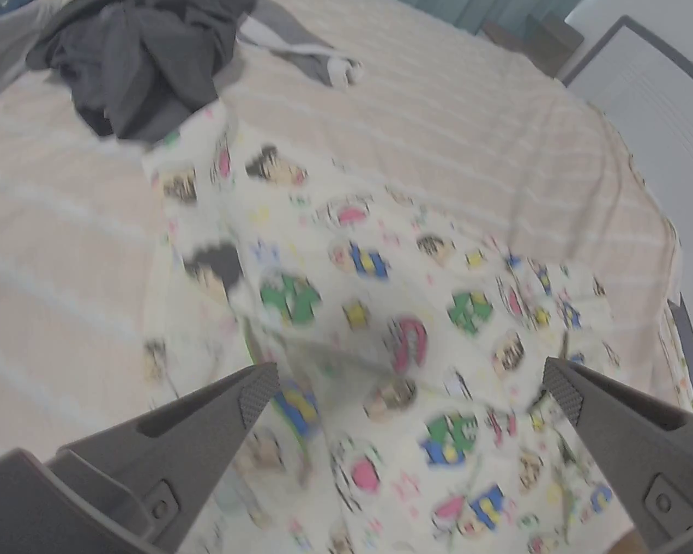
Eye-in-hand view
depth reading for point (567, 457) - 9.0 inches
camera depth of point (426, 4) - 33.7 inches
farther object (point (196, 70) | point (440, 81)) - point (440, 81)
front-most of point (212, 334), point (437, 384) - point (212, 334)
